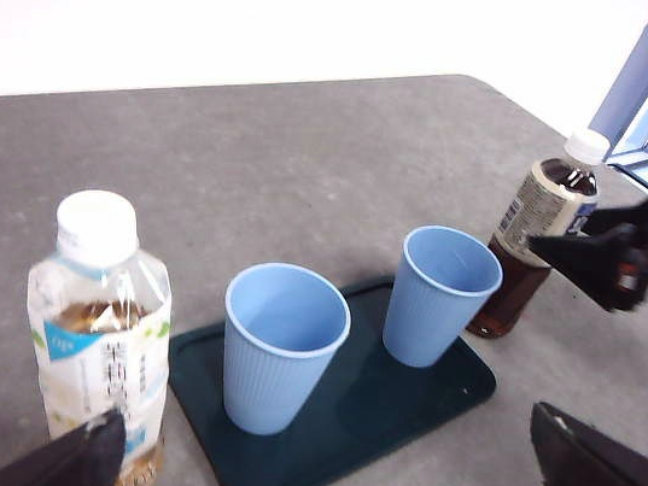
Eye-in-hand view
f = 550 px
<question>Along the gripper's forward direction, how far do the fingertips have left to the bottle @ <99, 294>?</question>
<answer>About 11.9 cm</answer>
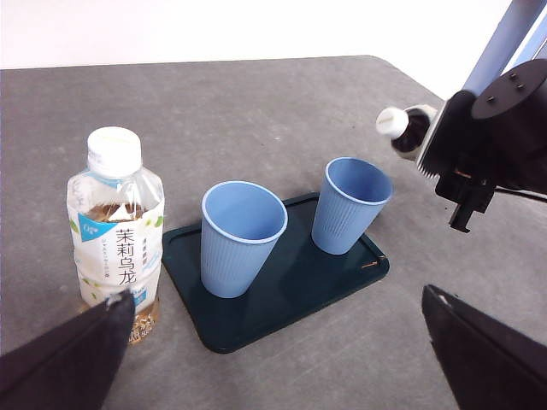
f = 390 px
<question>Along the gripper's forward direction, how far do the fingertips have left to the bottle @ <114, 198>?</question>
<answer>About 13.2 cm</answer>
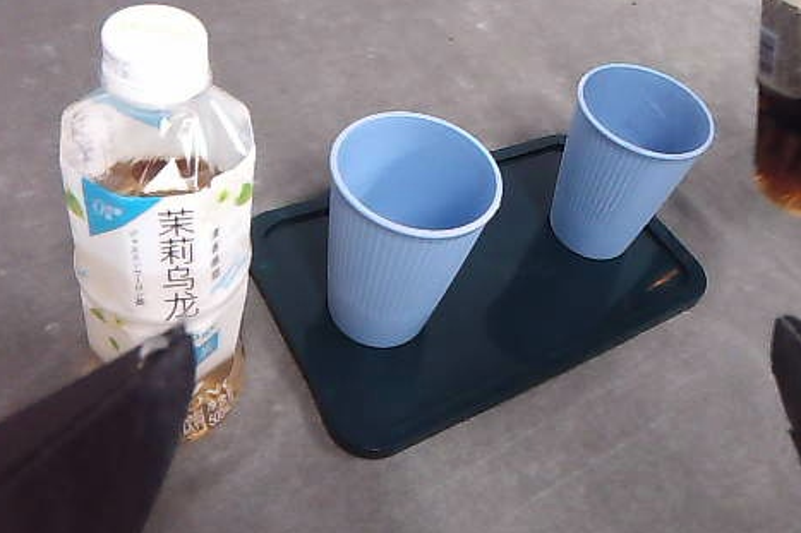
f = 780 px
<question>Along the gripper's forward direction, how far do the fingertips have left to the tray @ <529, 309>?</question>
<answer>About 30.2 cm</answer>
